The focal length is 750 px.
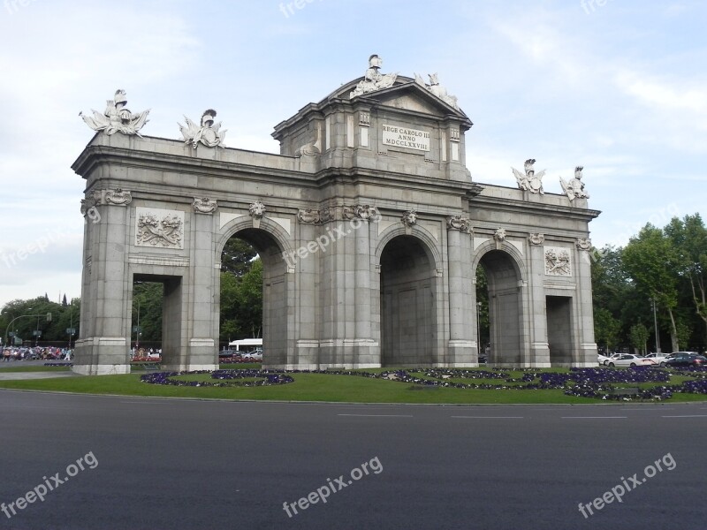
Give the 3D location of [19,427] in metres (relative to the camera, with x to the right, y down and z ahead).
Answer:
(-8.25, 4.00, 18.56)

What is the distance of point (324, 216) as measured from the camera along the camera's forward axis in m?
52.6

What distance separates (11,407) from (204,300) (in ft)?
79.0

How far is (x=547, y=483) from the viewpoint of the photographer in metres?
11.4

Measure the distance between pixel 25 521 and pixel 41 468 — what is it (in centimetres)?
345

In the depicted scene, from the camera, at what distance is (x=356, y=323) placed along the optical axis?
165ft

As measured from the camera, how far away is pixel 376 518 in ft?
30.7

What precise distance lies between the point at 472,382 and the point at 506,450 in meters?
24.6

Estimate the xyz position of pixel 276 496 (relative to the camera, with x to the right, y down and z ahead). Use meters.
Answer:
(-1.06, 3.19, 10.36)

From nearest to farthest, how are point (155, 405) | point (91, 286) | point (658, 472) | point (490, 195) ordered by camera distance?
point (658, 472), point (155, 405), point (91, 286), point (490, 195)

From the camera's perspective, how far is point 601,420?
22.1 metres

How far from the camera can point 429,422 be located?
69.5 ft

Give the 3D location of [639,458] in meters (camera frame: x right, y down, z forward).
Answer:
(5.26, 3.57, 13.85)

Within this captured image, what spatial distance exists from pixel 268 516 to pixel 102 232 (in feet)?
130

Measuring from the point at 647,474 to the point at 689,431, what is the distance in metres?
7.61

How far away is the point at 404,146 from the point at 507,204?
38.1 ft

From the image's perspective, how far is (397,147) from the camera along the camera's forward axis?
54.3m

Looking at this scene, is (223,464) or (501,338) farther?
(501,338)

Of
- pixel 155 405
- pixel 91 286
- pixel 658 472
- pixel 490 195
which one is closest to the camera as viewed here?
pixel 658 472

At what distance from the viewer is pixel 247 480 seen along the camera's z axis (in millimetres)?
11516

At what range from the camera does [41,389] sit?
1455 inches

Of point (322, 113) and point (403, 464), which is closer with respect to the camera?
point (403, 464)
